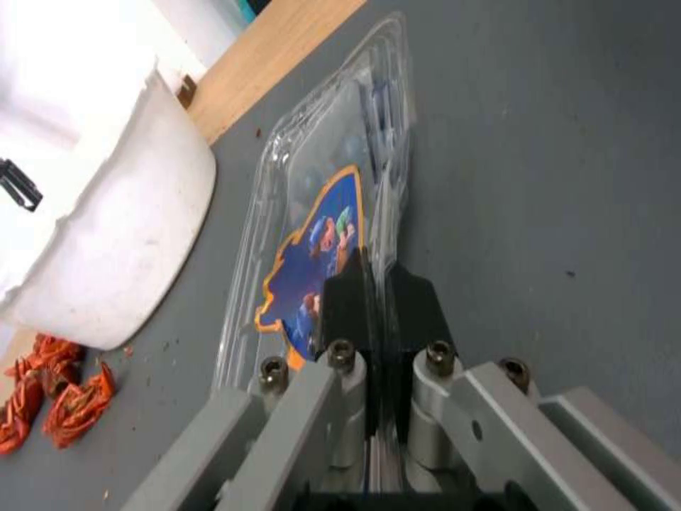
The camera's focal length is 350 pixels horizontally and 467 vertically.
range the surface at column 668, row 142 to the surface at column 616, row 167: 14 mm
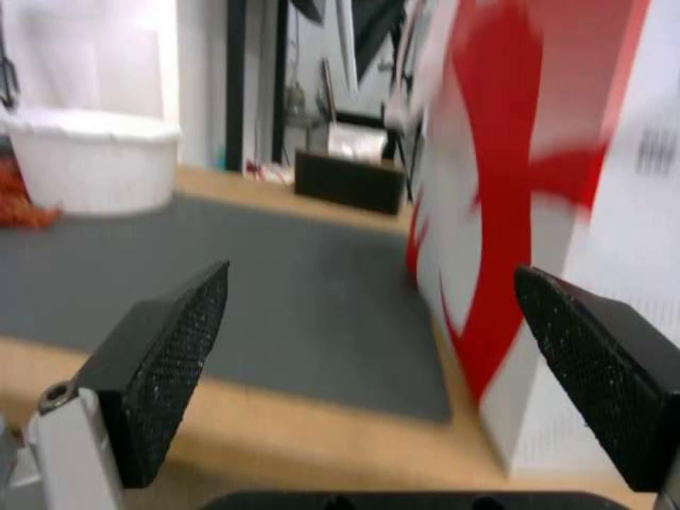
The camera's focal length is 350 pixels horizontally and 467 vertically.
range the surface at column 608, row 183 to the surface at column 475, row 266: 98 mm
